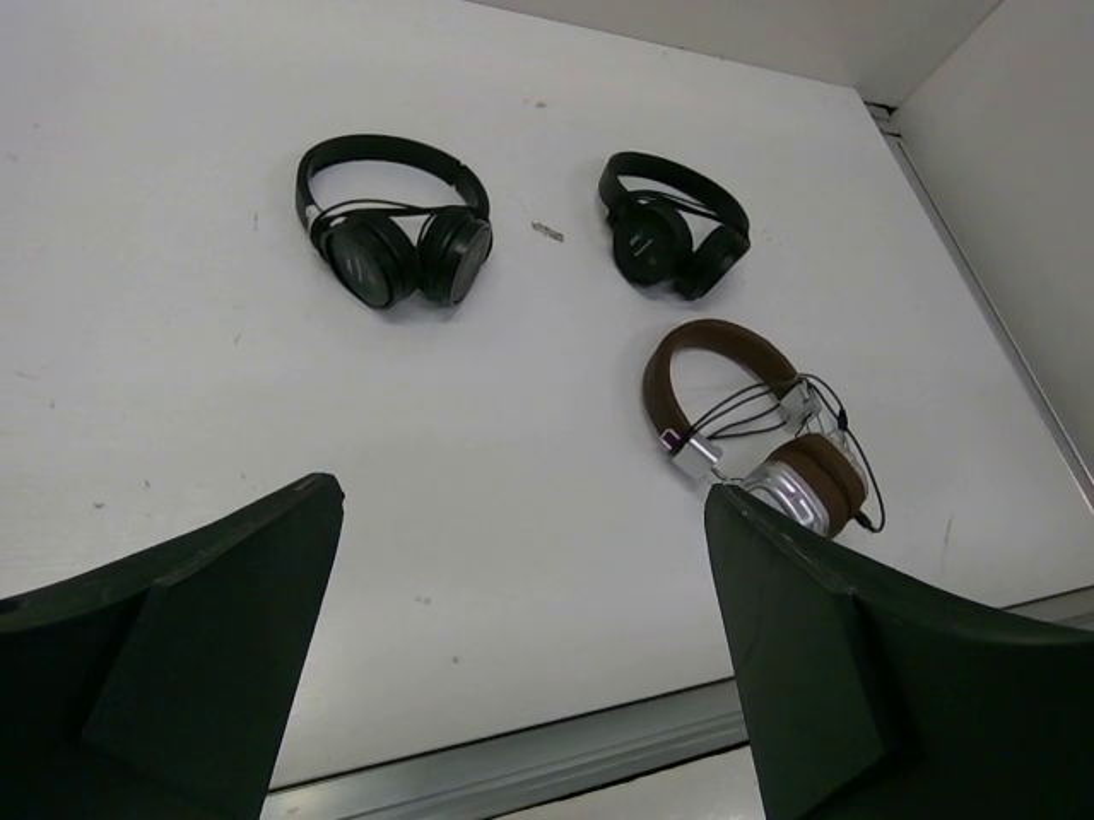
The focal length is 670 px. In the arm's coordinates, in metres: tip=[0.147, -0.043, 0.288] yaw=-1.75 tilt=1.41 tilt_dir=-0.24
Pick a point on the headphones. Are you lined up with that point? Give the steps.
Headphones: pixel (366, 248)
Where the gripper would land if lowered straight down: (357, 672)
Offset right in the picture ≈ -0.038 m
Offset up in the picture ≈ 0.251 m
Picture right, in the arm's axes = (cos(yaw), sin(yaw)) = (cos(-1.75), sin(-1.75)) = (-0.178, -0.984)
Picture up, in the arm's axes = (-sin(yaw), cos(yaw)) = (0.984, -0.178)
Move = offset right * picture right + offset up * picture up = -0.038 * (-0.178, -0.984) + 0.251 * (0.984, -0.178) = (0.254, -0.007) m
Target = tip + move = (0.147, -0.043) + (0.254, -0.007) = (0.401, -0.050) m
Length of the move = sqrt(0.254^2 + (-0.007)^2) = 0.254 m
Lined up (within 0.02 m)? 0.254 >= 0.02, so no
